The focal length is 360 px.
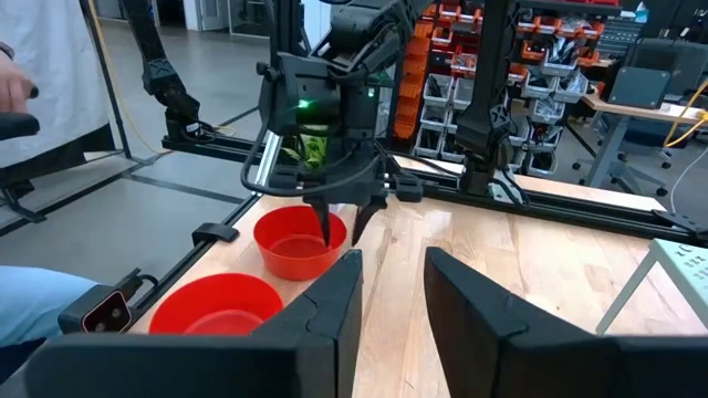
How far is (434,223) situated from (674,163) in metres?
3.63

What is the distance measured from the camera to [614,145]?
89.34 inches

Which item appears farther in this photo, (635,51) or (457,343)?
(635,51)

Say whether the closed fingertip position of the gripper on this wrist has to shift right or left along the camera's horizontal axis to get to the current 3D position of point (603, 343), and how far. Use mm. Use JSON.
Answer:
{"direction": "right", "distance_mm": 17}

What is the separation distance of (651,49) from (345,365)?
2.43 meters

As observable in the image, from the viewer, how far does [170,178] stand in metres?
2.22

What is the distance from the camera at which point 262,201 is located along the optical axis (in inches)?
23.69

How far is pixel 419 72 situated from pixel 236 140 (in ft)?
5.84

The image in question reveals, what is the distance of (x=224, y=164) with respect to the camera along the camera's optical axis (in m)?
2.44

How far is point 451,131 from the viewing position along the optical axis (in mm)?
2114

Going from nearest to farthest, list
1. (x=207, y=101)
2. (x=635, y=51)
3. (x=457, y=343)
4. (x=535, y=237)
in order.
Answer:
1. (x=457, y=343)
2. (x=535, y=237)
3. (x=635, y=51)
4. (x=207, y=101)

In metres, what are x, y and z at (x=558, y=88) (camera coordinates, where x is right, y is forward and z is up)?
(1.054, 1.859, 0.582)

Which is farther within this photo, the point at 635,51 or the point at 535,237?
the point at 635,51

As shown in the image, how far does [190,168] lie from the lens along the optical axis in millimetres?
2356

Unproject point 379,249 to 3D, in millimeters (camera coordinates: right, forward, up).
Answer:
(34, 513, -70)

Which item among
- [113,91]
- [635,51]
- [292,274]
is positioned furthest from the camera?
[113,91]

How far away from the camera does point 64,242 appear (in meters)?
1.62

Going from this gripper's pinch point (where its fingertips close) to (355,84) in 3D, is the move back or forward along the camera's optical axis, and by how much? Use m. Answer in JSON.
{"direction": "forward", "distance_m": 0.260}

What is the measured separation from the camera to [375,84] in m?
0.38

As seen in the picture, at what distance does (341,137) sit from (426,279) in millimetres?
311

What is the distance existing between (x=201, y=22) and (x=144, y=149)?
3.61 meters

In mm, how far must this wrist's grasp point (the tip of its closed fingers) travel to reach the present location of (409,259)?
403

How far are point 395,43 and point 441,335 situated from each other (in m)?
0.34

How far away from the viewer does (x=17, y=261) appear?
1.50 m

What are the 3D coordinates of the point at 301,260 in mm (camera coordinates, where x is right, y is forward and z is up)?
(-64, 421, -70)

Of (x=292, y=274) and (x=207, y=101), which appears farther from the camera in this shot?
(x=207, y=101)

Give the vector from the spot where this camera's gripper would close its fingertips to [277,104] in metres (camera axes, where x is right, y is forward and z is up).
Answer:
(-0.087, 0.240, 0.112)
